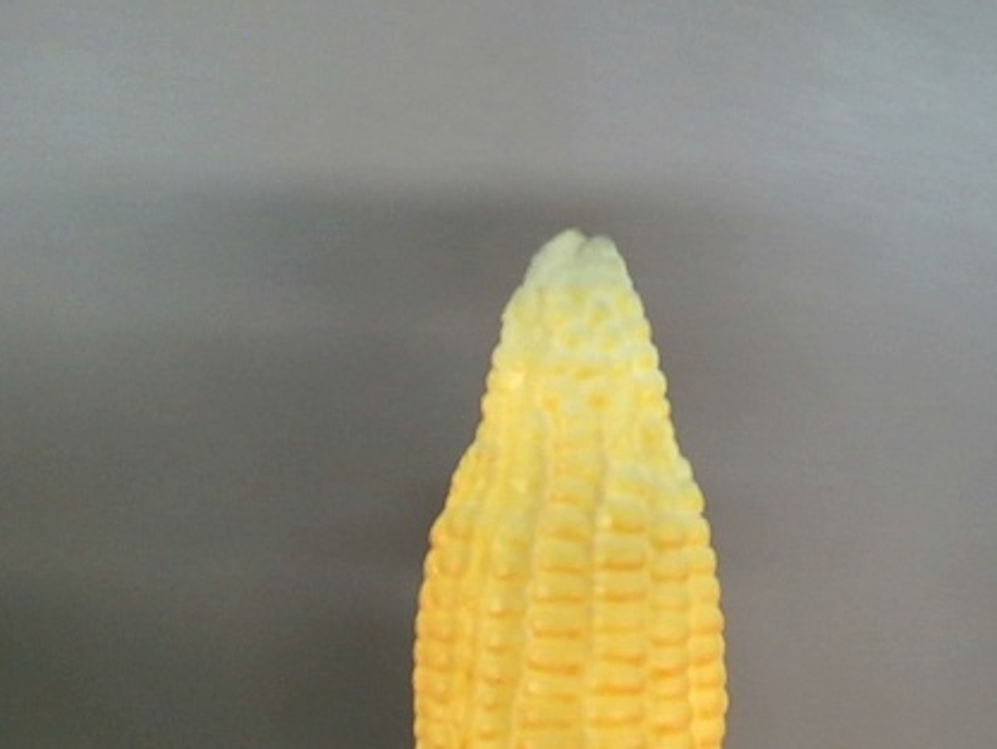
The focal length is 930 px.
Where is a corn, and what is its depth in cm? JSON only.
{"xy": [572, 699], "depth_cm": 11.6}
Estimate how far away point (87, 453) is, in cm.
32.8
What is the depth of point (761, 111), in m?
0.274
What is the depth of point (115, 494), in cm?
33.2
